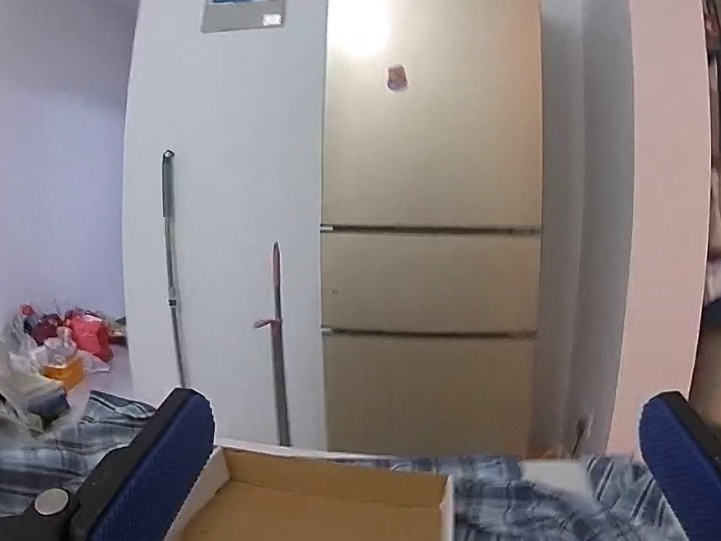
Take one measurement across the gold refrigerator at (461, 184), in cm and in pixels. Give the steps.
True size ≈ 51.2 cm
Edge pixels: (323, 183), (541, 186)
Apparent size = √((541 - 323)² + (186 - 183)²) = 218 px
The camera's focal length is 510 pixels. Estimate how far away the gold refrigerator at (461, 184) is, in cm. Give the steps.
Depth = focal length × true size / apparent size = 510 × 51.2 / 218 = 119.8 cm
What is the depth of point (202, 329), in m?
1.743
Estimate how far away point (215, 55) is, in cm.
165.0
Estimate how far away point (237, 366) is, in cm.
175.2
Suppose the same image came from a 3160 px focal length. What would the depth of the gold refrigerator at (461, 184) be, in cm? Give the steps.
Depth = focal length × true size / apparent size = 3160 × 51.2 / 218 = 742.2 cm
